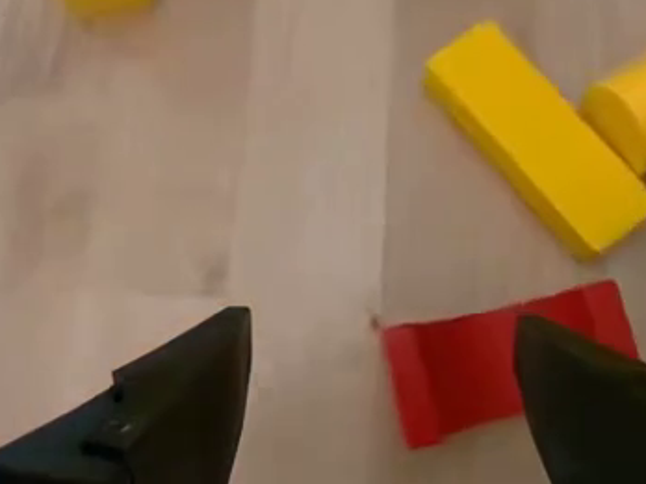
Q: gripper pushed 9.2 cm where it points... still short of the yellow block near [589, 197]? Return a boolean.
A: false
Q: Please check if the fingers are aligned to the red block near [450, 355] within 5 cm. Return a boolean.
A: true
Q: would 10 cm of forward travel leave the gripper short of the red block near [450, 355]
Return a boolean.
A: false
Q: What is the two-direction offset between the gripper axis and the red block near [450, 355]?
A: right by 2.1 cm; down by 3.2 cm
